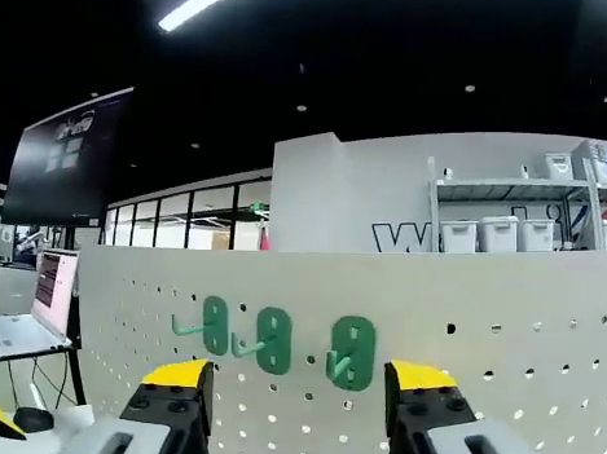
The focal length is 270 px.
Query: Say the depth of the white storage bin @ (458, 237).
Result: about 1.740 m
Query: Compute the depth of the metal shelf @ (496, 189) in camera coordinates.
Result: about 1.763 m
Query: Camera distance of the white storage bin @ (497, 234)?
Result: about 1.582 m
